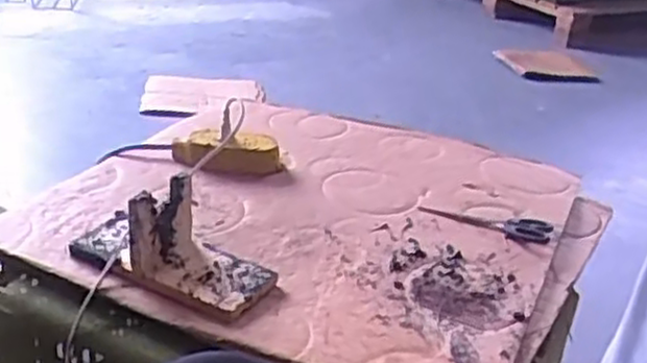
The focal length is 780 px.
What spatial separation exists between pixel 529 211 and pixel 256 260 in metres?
0.346

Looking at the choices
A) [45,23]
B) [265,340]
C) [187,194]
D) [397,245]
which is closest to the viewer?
[265,340]

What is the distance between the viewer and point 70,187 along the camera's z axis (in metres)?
0.906

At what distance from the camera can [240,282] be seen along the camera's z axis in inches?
29.07

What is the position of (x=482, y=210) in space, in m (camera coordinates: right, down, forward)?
(0.190, 0.034, 0.933)

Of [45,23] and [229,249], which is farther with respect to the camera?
[45,23]

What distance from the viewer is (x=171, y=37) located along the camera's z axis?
8.358 ft

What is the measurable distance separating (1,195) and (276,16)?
61.96 inches

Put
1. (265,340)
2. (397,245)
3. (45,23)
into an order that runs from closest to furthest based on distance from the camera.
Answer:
(265,340) → (397,245) → (45,23)

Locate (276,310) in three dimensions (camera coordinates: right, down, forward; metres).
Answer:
(-0.044, 0.120, 0.724)

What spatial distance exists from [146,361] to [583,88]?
2.173 meters

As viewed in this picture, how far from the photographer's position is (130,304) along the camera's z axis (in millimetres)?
717

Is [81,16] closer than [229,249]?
No

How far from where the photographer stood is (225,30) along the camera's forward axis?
2685 mm

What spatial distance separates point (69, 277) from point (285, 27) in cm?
212.7

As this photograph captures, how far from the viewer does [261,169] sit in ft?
3.191

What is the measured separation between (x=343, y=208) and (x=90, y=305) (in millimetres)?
319

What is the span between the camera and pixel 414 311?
0.739 meters

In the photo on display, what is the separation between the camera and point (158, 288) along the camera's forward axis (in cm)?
72.4

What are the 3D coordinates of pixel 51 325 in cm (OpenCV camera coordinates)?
(-26.1, 13.9, 74.1)

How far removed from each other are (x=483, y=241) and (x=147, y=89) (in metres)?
1.420

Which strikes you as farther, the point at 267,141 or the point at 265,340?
the point at 267,141

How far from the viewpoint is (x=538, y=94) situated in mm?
2477
